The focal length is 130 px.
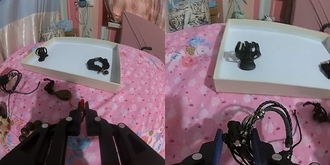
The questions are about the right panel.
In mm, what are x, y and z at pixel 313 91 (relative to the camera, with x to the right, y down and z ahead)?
(114, 12, 204)

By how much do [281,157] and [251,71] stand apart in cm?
19.3

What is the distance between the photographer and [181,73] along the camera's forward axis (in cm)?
23.0

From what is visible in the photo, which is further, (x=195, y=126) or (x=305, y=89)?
(x=305, y=89)

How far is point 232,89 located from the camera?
20.6 centimetres

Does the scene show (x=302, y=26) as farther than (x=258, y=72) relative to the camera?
Yes

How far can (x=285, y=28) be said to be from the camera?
35.6cm

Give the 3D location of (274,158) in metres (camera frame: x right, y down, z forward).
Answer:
(0.018, 0.047, 0.069)

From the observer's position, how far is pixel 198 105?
0.190 m

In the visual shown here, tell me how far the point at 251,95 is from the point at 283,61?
122mm

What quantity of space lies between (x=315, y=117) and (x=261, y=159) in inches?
6.12

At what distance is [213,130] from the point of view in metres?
0.167

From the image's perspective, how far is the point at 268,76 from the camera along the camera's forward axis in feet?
0.802

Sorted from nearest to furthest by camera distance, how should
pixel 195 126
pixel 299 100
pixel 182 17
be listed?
pixel 195 126, pixel 299 100, pixel 182 17

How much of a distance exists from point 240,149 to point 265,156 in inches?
1.58

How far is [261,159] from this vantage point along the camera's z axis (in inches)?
2.76

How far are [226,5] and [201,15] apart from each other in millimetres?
442

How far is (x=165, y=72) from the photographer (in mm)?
205

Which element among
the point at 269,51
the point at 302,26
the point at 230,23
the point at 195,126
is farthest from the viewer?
the point at 302,26

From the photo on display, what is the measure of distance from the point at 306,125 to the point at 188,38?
0.342 meters

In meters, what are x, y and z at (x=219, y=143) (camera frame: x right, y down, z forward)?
(-0.021, 0.046, 0.089)

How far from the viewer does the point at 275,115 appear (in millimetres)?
193

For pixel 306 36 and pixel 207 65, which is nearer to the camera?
pixel 207 65
